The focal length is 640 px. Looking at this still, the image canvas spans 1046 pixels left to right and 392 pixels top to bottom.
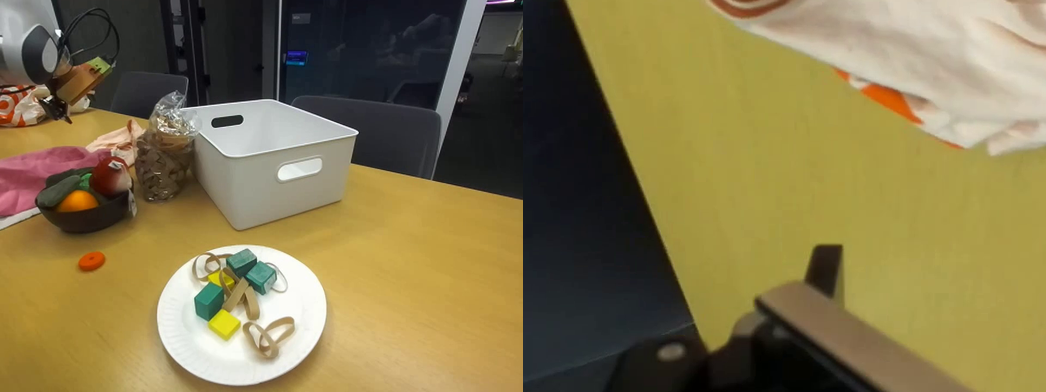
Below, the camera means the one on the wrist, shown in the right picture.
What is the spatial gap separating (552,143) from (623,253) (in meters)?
0.17

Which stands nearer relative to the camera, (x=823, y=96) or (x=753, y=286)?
(x=823, y=96)

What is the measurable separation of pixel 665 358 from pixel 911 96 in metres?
0.21

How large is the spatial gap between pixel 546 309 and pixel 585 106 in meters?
0.27

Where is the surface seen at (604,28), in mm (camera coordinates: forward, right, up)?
(482, -126, 120)

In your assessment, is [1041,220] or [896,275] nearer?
[1041,220]

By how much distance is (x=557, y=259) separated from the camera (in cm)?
73.0

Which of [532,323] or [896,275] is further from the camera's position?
[532,323]

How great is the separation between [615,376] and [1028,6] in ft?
0.63

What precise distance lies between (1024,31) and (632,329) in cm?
71.0

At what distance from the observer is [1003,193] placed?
0.34 m

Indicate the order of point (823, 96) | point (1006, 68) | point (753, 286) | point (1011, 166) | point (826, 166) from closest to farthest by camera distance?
1. point (1006, 68)
2. point (1011, 166)
3. point (823, 96)
4. point (826, 166)
5. point (753, 286)

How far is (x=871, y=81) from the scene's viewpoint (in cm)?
27.1

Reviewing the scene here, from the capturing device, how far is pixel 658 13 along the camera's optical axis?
0.43 metres

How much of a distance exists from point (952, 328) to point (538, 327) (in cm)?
50.5

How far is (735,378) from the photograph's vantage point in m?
0.11

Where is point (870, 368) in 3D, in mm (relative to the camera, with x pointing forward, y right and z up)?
(92, 13, -25)

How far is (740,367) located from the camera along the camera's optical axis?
113 mm

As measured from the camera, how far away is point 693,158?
53.5 cm

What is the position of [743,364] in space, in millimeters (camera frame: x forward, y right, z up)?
(113, -7, -29)

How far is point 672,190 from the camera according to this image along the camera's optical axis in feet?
1.97

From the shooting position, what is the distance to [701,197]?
57.7cm

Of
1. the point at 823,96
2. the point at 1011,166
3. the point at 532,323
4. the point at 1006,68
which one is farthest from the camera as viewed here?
the point at 532,323
